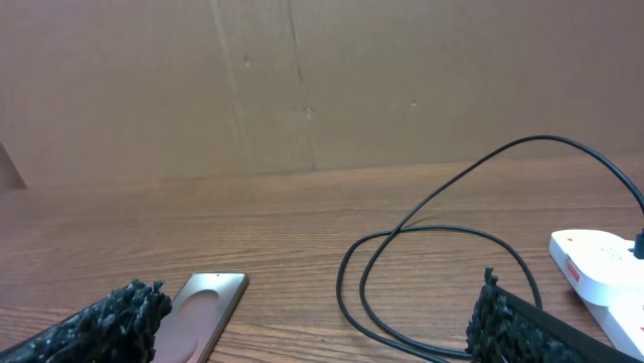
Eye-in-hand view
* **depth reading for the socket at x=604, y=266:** 0.258 metres
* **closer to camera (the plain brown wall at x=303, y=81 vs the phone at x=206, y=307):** The phone
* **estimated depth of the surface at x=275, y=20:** 0.563 metres
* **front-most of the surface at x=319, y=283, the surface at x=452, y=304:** The surface at x=452, y=304
